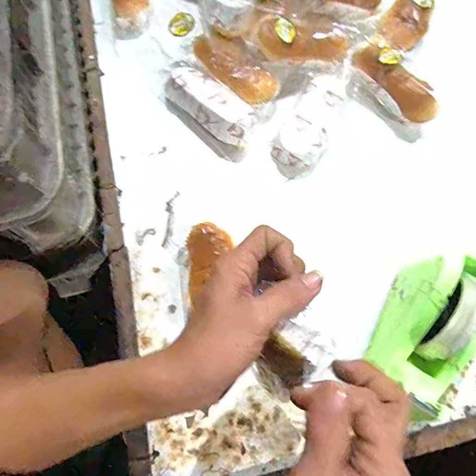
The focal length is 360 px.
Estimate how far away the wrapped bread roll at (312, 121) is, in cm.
50.9
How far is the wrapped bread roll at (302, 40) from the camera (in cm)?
52.8
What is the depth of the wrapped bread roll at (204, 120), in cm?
51.1
